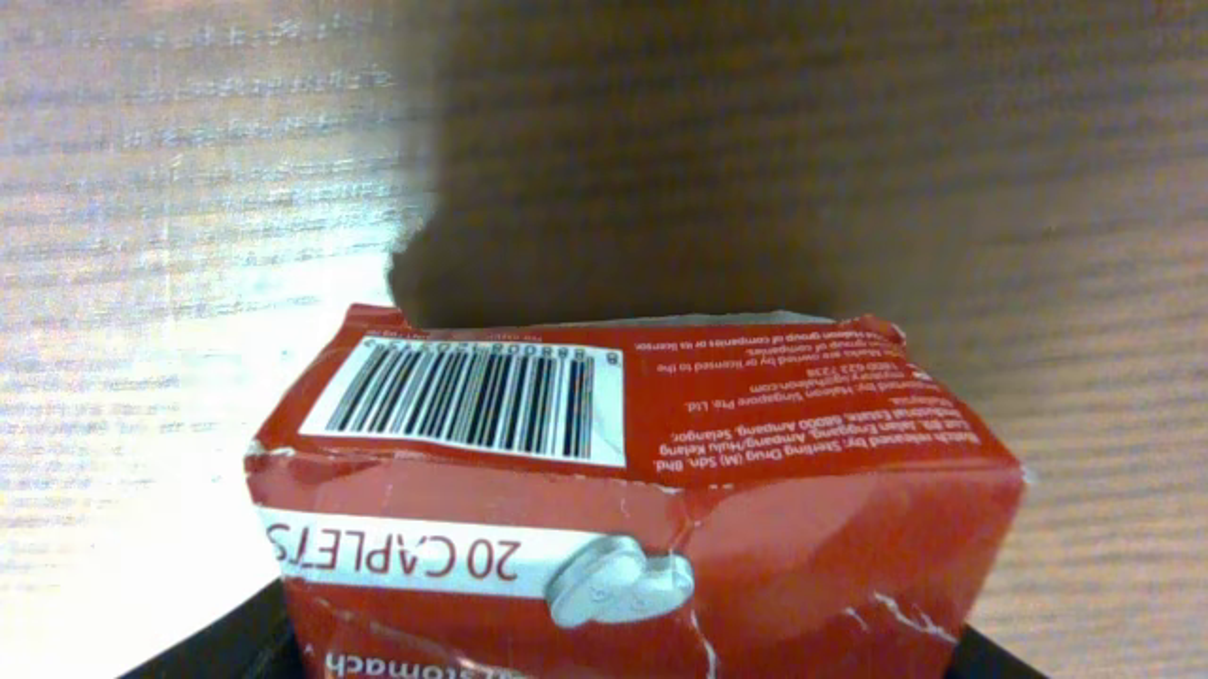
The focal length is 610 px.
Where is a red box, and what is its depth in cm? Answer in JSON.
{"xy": [703, 500], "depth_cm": 5.2}
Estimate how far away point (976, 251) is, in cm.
7.9
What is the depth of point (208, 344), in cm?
8.9
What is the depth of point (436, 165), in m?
0.077
